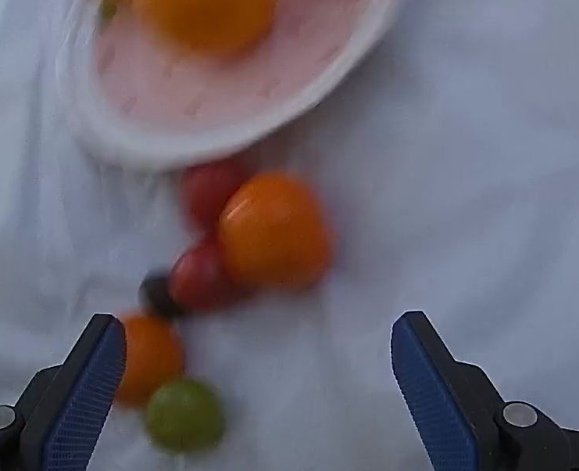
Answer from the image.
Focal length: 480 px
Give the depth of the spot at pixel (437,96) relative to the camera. 6.7 inches
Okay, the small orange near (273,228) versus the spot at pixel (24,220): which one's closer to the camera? The small orange near (273,228)
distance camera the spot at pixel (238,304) 7.6 inches
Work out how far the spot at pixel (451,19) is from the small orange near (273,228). 4.3 inches
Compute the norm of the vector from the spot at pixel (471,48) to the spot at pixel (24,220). 9.4 inches
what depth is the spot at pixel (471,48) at 6.6 inches
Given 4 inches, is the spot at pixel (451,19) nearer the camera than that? No
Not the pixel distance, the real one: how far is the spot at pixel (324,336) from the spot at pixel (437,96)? 3.9 inches
